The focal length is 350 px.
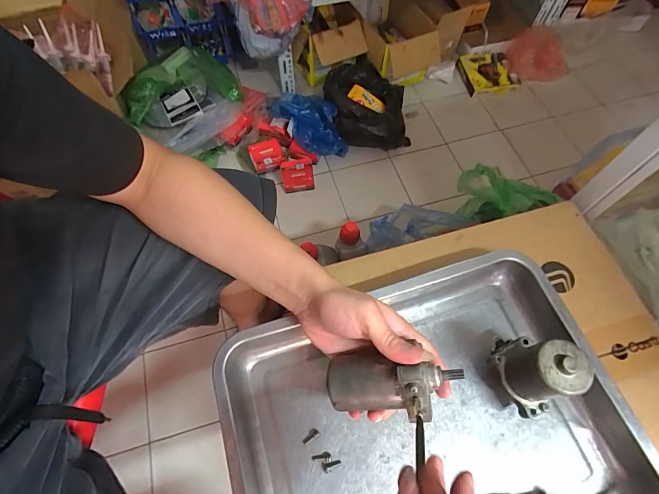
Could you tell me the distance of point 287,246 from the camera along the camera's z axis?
1.142 feet

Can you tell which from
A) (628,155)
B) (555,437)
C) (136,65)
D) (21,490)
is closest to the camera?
(21,490)

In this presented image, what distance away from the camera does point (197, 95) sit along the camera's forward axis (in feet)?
3.450

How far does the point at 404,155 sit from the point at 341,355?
0.913 m

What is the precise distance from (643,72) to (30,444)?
1.994 metres

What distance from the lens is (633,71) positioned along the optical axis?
1360mm

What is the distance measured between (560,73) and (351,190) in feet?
2.865

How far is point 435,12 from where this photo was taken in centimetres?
115.7

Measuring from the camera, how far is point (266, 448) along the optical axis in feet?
1.214

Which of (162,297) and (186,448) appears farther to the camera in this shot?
(186,448)

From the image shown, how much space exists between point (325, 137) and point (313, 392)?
0.807m

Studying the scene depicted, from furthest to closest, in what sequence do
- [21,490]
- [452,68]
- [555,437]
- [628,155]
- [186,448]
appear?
[452,68] > [186,448] > [628,155] > [555,437] > [21,490]

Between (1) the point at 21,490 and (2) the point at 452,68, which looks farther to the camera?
(2) the point at 452,68

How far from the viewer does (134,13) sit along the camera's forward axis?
3.610ft

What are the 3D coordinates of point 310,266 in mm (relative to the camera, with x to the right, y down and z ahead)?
(-18, 18, 338)

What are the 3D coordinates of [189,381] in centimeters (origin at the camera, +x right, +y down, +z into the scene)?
(-32.9, 31.7, 83.3)

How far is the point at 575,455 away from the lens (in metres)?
0.373

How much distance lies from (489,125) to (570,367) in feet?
3.488

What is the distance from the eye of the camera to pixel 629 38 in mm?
1370

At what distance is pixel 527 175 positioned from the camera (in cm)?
110.0

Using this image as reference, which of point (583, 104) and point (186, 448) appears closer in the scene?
point (186, 448)

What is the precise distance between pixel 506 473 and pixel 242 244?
1.186 feet

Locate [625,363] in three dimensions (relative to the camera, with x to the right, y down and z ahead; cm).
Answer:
(34.6, 13.6, 41.3)
